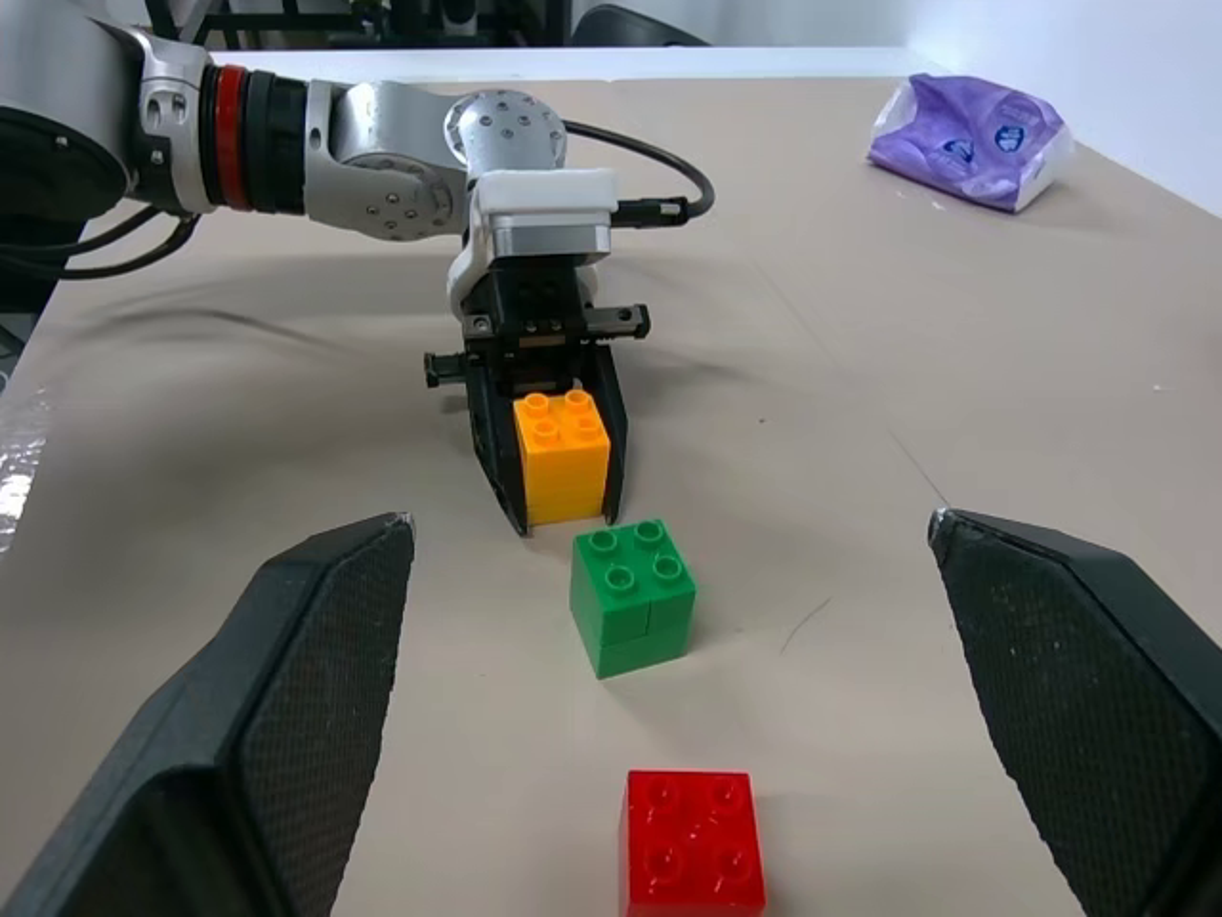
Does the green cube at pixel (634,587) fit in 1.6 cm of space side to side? no
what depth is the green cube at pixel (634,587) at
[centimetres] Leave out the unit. 22.4
